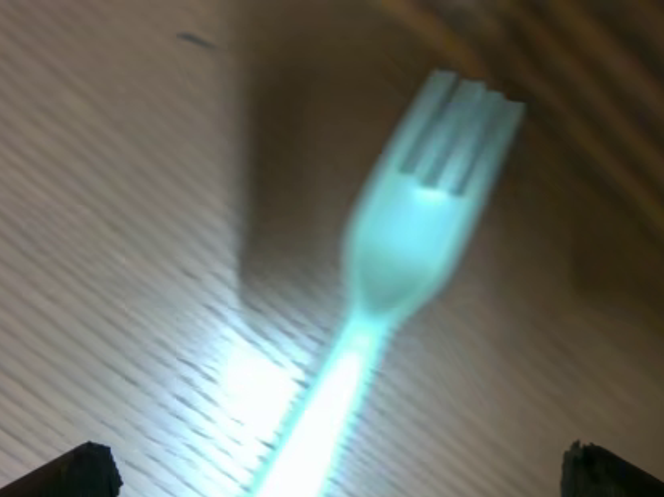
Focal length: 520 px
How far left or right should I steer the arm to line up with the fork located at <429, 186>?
Right: 24 millimeters
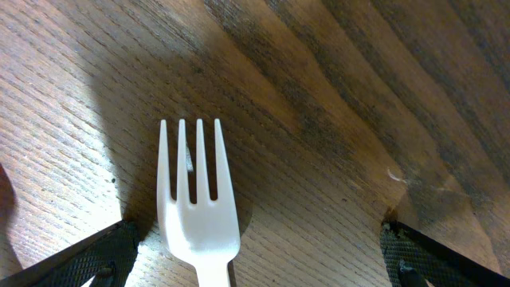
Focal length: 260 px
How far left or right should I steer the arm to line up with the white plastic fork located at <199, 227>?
Left: 18 millimeters
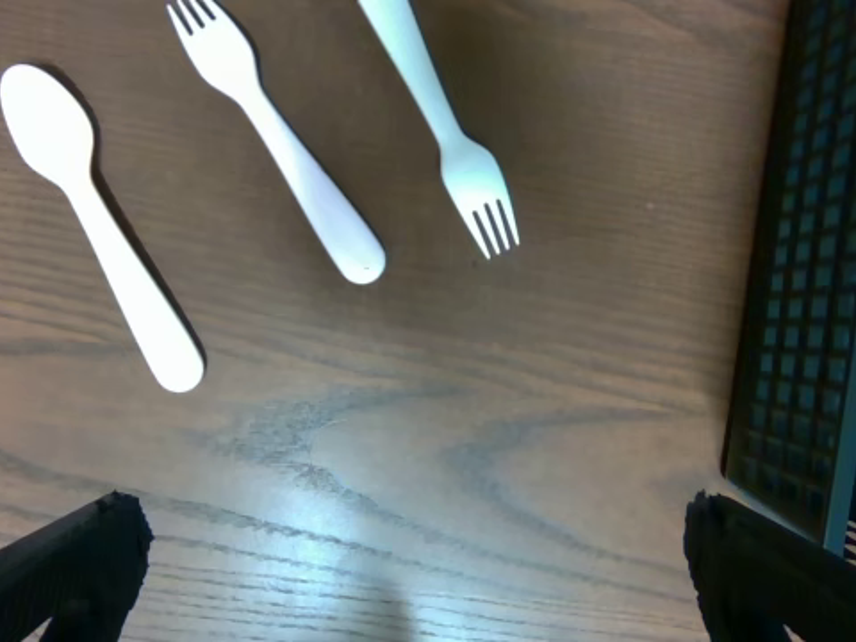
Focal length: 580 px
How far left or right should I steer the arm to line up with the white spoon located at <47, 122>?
Left: 166 millimeters
